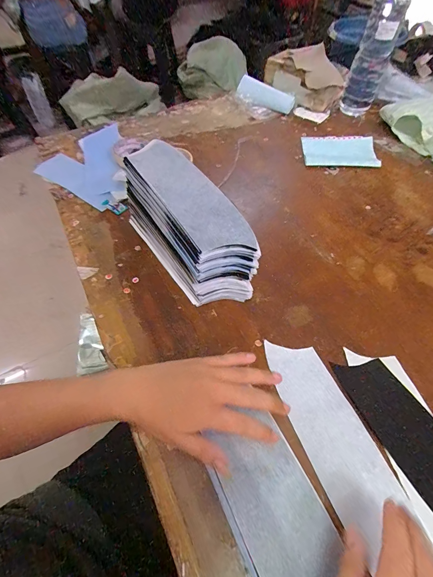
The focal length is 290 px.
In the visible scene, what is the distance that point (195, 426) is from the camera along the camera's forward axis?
27.1 centimetres

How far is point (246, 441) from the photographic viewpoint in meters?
0.31

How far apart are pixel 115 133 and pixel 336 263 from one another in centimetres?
56.8

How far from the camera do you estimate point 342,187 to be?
60.2cm

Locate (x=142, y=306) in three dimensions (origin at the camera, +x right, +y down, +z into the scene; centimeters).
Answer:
(-11.5, 2.8, 45.3)

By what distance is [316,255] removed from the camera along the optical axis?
50.2 centimetres

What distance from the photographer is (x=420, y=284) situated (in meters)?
0.46

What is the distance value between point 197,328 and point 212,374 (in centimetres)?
13.8

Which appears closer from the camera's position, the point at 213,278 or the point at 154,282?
the point at 213,278

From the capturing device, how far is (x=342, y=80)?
72.0 cm

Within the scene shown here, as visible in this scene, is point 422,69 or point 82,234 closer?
point 82,234

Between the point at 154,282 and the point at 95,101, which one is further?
the point at 95,101

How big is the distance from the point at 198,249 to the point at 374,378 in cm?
28.7

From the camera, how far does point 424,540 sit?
0.740ft

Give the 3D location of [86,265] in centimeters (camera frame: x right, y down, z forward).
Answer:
(-22.1, -4.0, 49.7)

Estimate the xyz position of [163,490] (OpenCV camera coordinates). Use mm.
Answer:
(-59, 222, 320)

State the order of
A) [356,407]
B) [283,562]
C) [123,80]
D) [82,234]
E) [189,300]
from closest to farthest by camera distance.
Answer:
1. [283,562]
2. [356,407]
3. [189,300]
4. [82,234]
5. [123,80]

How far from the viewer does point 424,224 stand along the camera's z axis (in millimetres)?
527

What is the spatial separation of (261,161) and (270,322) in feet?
1.34

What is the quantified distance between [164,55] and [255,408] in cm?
243.7

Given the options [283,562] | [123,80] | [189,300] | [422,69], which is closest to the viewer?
[283,562]

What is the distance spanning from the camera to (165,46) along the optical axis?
6.326 ft

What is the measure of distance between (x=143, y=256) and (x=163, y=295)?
8.8cm
